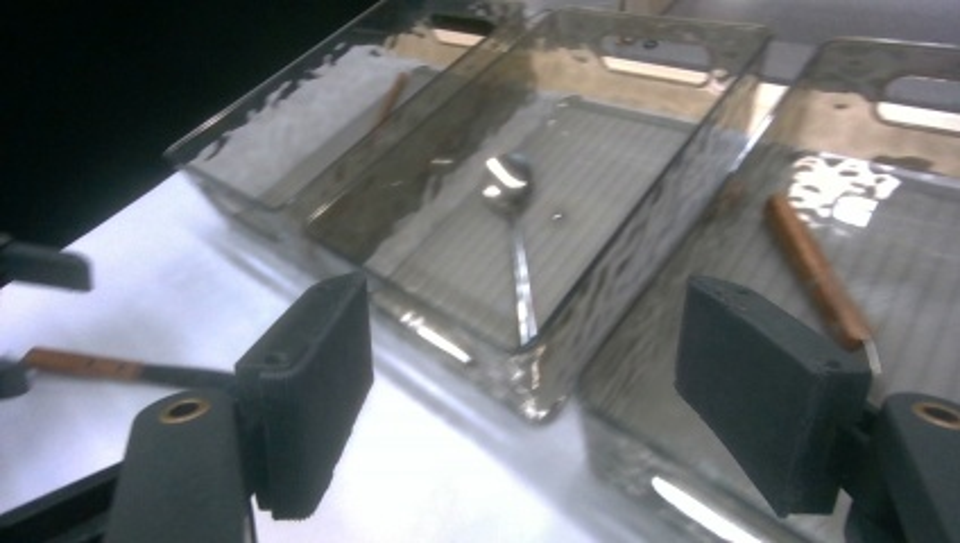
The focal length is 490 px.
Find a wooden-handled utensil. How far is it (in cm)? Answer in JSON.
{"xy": [816, 270], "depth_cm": 24.8}
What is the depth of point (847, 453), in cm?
6.9
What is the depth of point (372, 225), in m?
0.31
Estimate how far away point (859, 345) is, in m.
0.23
